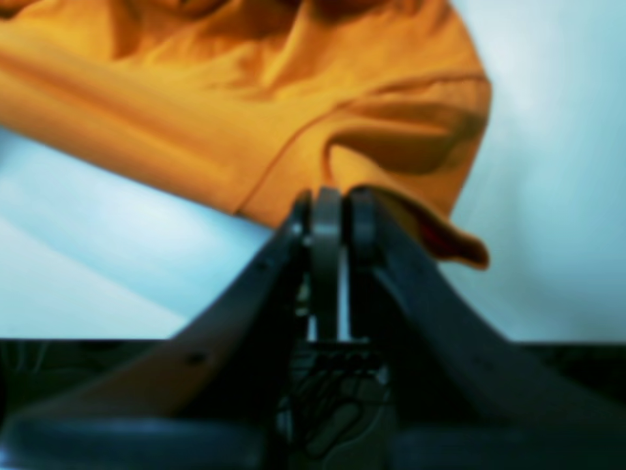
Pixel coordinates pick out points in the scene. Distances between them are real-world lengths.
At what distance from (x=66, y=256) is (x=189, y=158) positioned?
0.403 feet

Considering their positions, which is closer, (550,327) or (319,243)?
(319,243)

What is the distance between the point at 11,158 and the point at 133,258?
127 millimetres

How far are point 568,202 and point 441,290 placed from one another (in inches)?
6.07

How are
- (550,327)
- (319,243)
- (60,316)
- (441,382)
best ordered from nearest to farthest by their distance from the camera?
(441,382), (319,243), (550,327), (60,316)

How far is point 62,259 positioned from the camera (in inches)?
9.60

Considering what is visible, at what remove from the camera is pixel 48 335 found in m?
0.24

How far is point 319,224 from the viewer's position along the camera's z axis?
93 mm

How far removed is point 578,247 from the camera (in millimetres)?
174

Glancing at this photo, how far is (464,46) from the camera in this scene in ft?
0.65

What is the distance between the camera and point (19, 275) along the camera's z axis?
25.0cm

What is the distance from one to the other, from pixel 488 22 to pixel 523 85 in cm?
4.5

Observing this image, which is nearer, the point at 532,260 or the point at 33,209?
the point at 532,260

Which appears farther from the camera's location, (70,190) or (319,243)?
(70,190)

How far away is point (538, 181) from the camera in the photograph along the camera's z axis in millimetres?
184

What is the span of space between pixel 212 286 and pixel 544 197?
19.3 cm

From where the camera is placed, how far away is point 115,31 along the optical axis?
0.22m

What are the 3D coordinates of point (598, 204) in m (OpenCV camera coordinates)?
(0.149, -0.016, 0.175)

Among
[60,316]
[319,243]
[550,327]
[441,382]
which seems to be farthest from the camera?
[60,316]

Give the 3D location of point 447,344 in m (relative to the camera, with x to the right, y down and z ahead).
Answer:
(0.023, 0.019, 0.059)

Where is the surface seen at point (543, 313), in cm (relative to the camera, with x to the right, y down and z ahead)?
(11.8, 4.0, 17.4)

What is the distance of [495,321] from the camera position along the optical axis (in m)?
0.18

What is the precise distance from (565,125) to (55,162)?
0.32 meters
